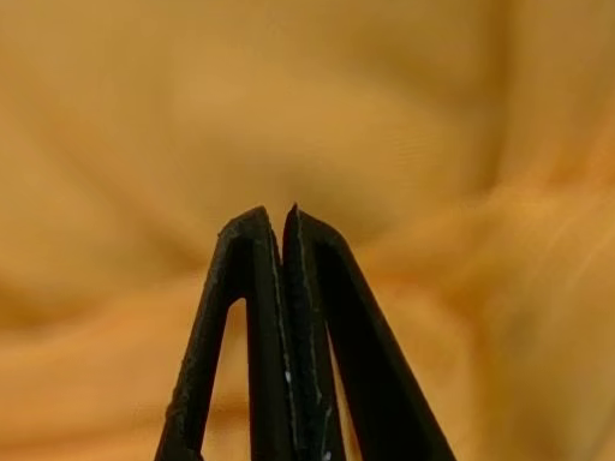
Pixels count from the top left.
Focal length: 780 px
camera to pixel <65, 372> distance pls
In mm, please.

132 millimetres

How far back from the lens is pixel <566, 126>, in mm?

115 millimetres

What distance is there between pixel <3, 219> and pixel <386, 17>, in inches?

2.8 inches

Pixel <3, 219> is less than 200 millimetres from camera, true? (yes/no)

yes

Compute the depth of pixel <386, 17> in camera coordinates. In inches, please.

4.4 inches

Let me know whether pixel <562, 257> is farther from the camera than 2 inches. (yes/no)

yes

